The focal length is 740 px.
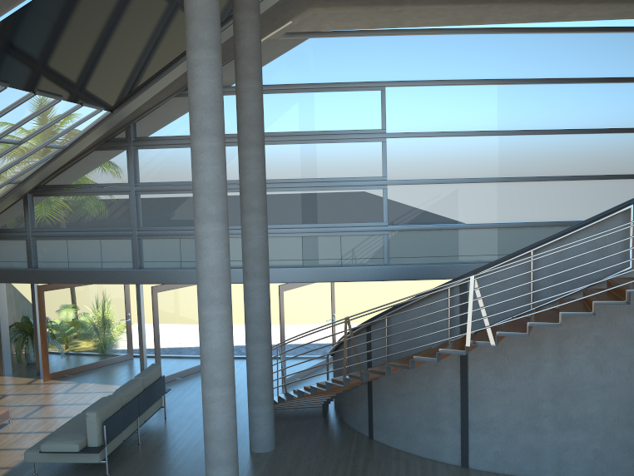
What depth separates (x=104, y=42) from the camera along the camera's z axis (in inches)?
402

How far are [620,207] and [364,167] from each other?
20.2 ft

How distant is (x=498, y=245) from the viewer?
14.3m

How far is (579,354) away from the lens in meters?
9.06

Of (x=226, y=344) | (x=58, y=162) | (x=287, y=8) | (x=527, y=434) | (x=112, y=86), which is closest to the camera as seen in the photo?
(x=226, y=344)

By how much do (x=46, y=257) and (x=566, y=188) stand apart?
34.9 feet

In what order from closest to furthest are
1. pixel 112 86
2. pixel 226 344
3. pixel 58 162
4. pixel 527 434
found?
pixel 226 344 < pixel 527 434 < pixel 112 86 < pixel 58 162

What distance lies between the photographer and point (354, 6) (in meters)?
13.8

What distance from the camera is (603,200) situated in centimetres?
1440

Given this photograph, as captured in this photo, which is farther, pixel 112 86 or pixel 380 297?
pixel 380 297

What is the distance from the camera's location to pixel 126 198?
14.9 metres

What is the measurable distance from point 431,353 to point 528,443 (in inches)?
74.0

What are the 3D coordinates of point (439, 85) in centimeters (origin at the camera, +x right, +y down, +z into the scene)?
(234, -290, 1407)

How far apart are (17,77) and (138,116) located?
4867 millimetres

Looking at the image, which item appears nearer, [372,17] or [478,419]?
[478,419]

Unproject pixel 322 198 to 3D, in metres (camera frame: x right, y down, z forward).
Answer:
(0.11, -0.76, 14.32)

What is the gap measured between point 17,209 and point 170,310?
13.0ft

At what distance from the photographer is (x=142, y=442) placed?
1127 cm

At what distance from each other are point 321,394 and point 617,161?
25.5ft

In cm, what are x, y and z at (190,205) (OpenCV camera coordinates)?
(-249, -64, 1466)

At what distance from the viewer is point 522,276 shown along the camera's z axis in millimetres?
9222

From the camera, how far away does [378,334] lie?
1074 cm

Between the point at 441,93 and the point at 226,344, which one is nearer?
the point at 226,344
